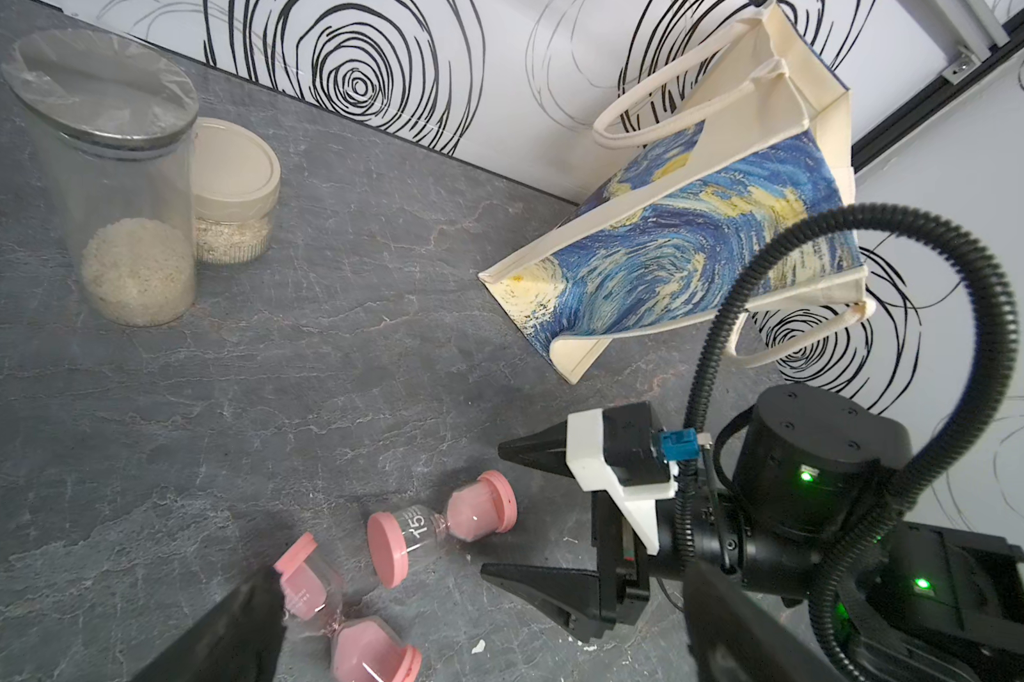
Q1. Moving the canvas bag @ <743, 164> toward the tall jar @ <108, 98>: is that a move to the left or to the right in this view?
A1. left

Q2. Is the canvas bag @ <743, 164> closer to the camera than the tall jar @ <108, 98>? Answer closer if so, farther if not.
A2. farther

Q3. Is the tall jar @ <108, 98> wider than 2 inches in width? Answer yes or no.
A3. yes

